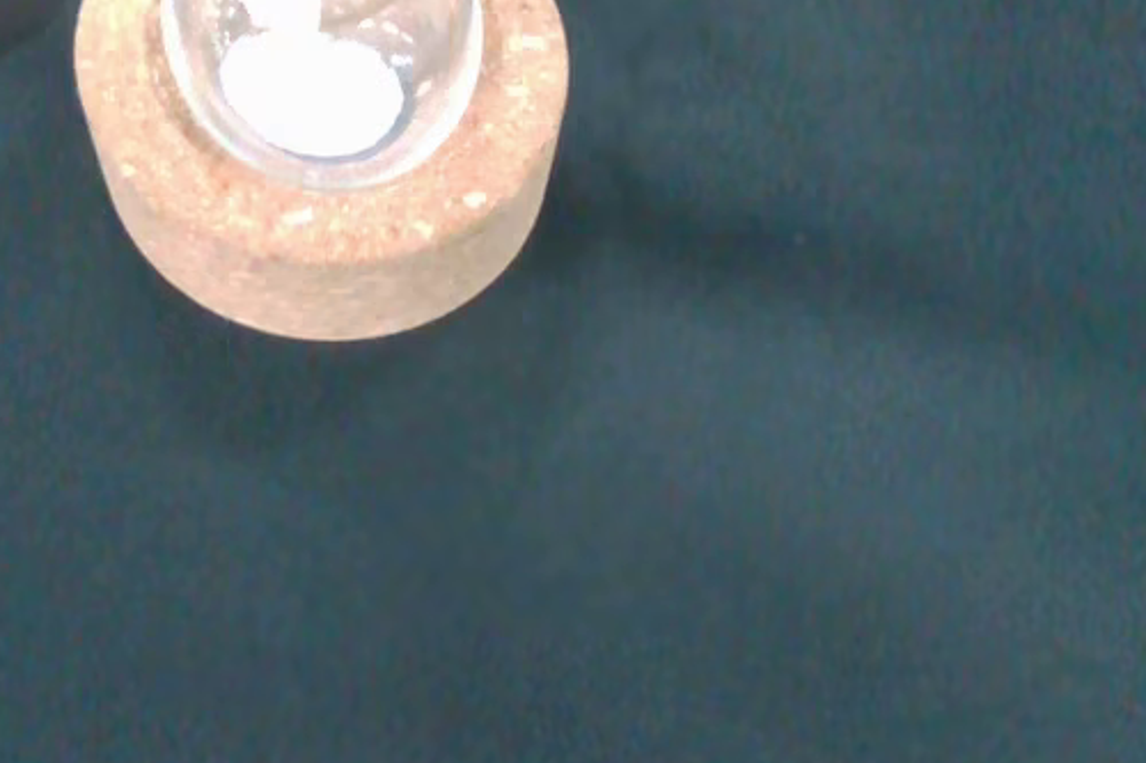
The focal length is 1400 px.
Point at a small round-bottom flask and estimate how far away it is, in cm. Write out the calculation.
Position in the image: (322, 24)
Endpoints: (166, 46), (482, 46)
Span in the image = 482 - 166 = 316 px
Real span ~ 4.8 cm
Depth = focal length * real span / span in the image = 1400 * 4.8 / 316 = 21.3 cm
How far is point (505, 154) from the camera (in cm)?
21.9
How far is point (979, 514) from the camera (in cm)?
23.7
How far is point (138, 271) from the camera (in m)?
0.236
